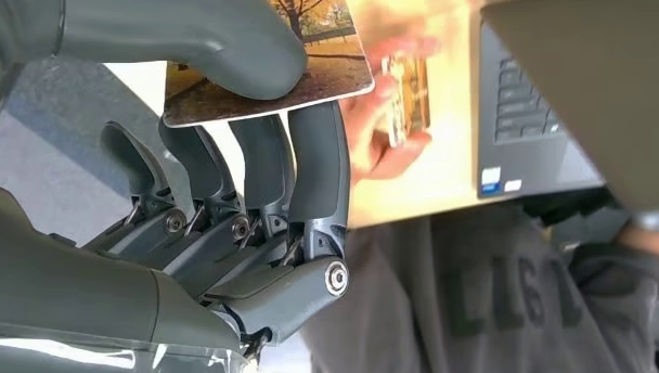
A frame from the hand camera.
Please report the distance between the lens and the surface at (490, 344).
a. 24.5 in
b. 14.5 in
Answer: a
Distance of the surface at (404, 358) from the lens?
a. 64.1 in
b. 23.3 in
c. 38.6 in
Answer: b
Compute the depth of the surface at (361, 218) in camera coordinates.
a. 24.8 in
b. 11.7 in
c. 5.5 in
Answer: a
